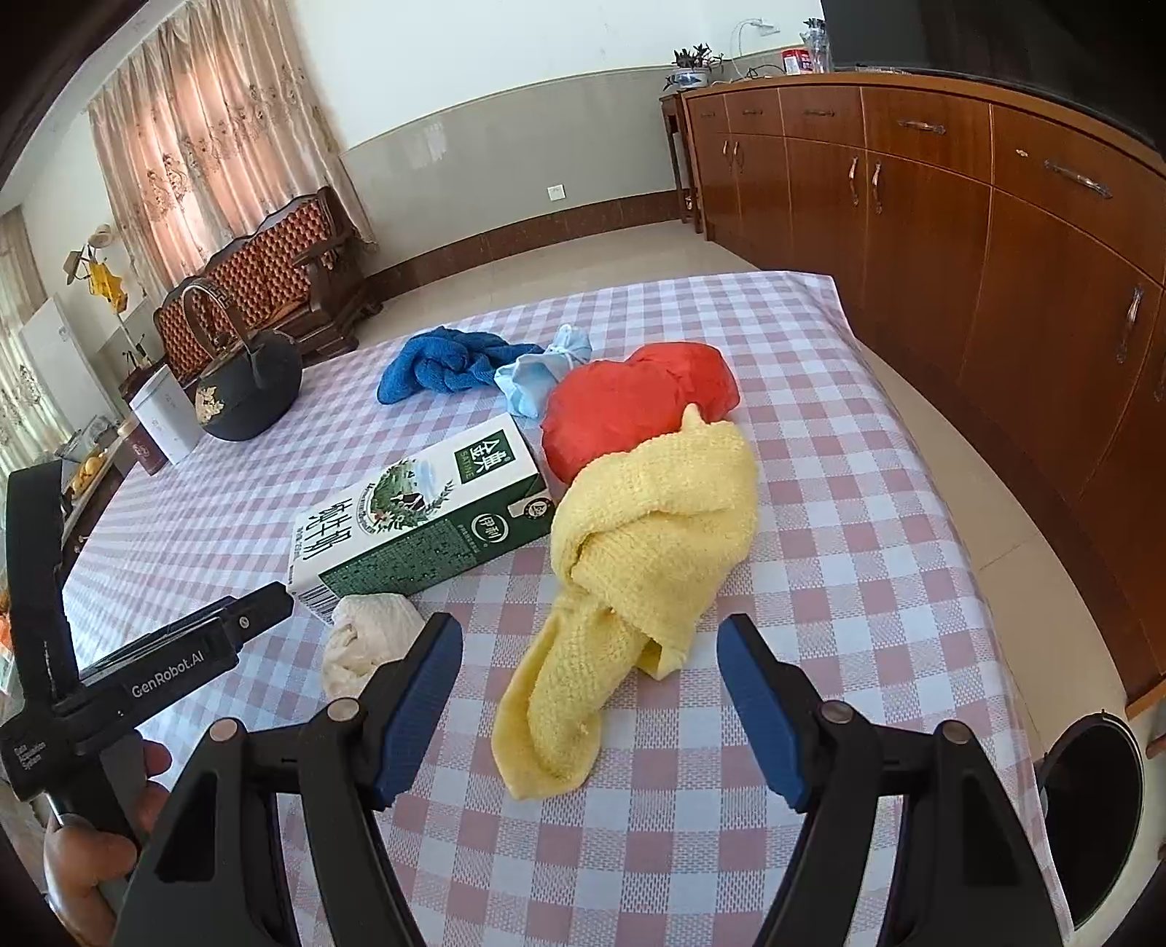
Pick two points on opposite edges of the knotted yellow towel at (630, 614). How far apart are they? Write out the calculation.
Physical size ≈ 5.0 cm
Opposite edges: (553, 569), (688, 648)
Size in the image = √((688 − 553)² + (648 − 569)²) = 156 px
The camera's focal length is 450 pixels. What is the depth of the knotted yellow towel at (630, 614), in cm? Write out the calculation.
Distance from the camera = focal length × physical size ÷ size in the image = 450 × 5.0 ÷ 156 = 14.4 cm
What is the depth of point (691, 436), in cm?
14.0
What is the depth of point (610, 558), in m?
0.133
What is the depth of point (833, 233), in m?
0.929
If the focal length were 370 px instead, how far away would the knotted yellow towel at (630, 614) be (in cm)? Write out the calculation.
Distance from the camera = focal length × physical size ÷ size in the image = 370 × 5.0 ÷ 156 = 11.9 cm
